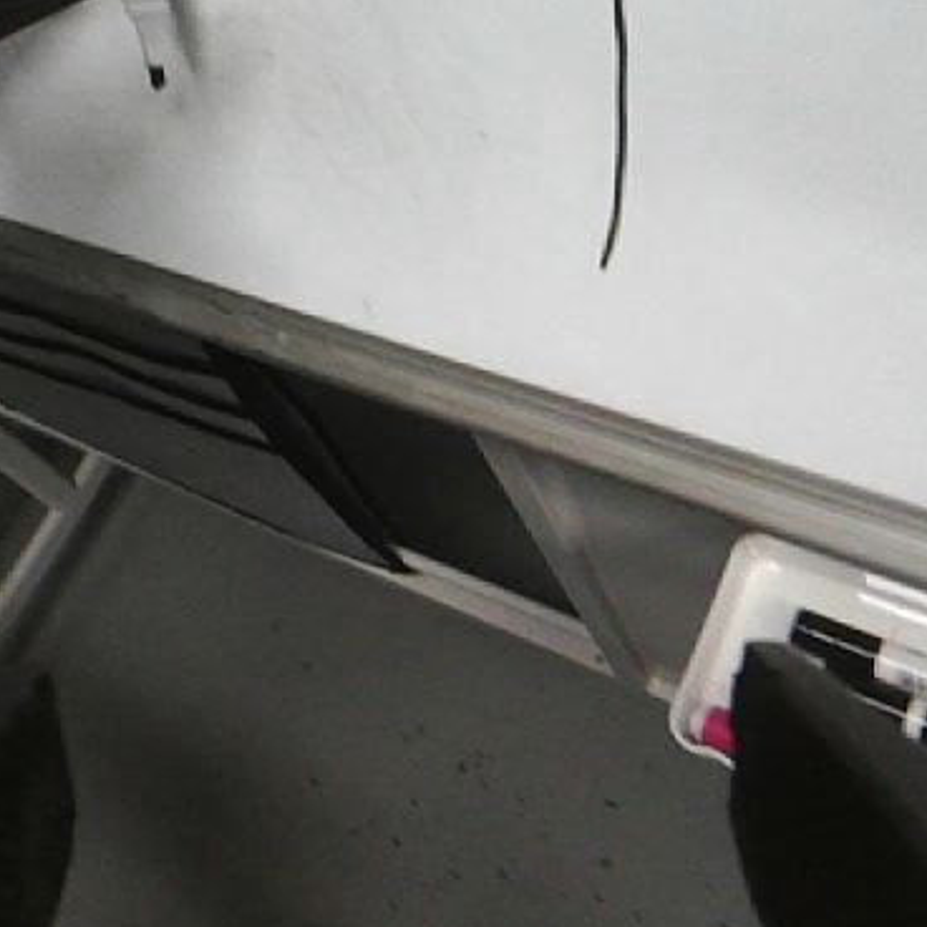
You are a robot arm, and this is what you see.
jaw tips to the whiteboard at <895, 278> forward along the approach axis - 18.2 cm
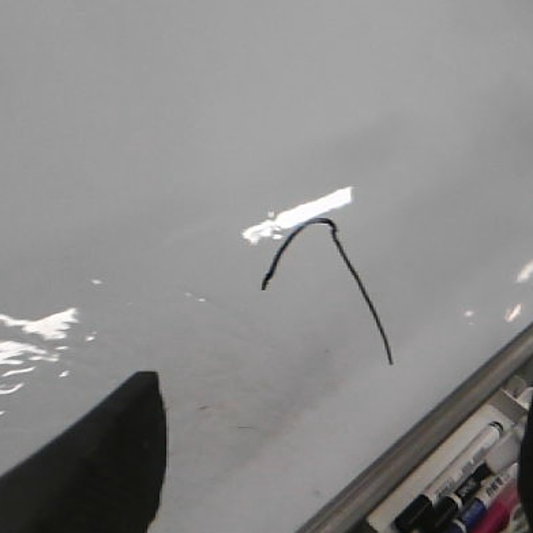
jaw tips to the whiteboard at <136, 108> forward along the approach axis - 21.4 cm
